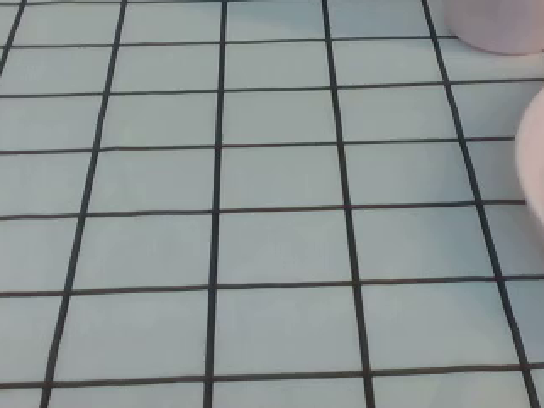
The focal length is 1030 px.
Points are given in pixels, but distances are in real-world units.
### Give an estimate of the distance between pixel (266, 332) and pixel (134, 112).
It comes to 0.136 m.

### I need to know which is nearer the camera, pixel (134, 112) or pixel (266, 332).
It looks like pixel (266, 332) is nearer.

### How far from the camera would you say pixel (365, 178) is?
Around 0.387 m.

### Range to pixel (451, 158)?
0.395 m from the camera.

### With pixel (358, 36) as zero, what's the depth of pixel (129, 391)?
Just about -0.156 m.

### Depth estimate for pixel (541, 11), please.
Roughly 0.444 m.

